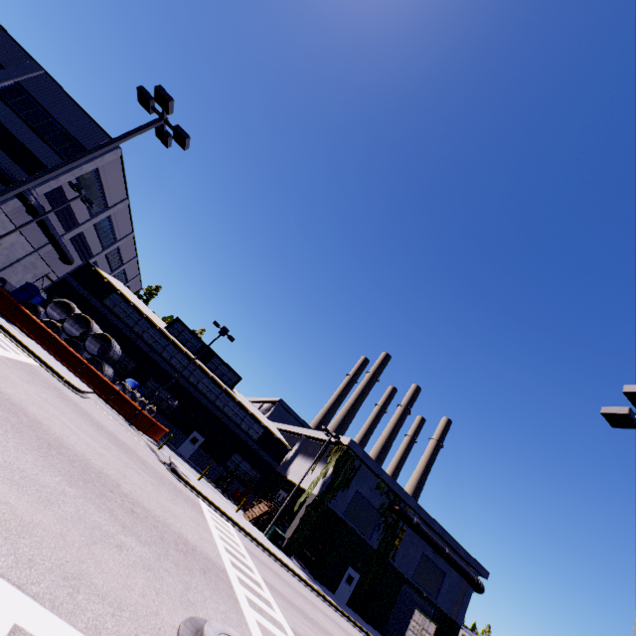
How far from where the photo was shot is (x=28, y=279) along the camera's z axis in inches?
1283

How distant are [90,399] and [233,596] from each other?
17.2 meters

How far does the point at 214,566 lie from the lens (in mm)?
10844

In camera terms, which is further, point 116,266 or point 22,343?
point 116,266

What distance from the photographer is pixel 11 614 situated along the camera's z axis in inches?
148

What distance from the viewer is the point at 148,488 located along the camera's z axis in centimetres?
1313

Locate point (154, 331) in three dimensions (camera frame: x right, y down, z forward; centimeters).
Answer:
(-1761, 144, 3425)

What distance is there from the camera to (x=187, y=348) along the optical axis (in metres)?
38.0

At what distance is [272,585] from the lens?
14875 mm

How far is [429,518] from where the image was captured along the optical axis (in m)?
32.0

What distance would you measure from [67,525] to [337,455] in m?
26.7

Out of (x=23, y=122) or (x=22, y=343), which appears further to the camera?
(x=23, y=122)

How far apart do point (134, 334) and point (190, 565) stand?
95.0 ft

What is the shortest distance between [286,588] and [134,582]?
541 inches

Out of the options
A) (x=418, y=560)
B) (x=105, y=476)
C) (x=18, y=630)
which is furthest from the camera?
(x=418, y=560)

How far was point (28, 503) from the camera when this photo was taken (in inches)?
233

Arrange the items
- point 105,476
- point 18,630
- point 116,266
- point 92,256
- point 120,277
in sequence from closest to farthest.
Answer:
point 18,630 → point 105,476 → point 92,256 → point 116,266 → point 120,277

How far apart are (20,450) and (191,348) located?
105 feet

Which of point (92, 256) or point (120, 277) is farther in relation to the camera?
point (120, 277)

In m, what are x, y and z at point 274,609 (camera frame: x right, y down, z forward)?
(-1.61, 10.89, 11.88)

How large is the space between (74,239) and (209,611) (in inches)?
1475

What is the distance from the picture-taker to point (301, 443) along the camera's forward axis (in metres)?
38.8

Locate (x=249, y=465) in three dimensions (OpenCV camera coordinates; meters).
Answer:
(-7.57, 16.40, 35.34)
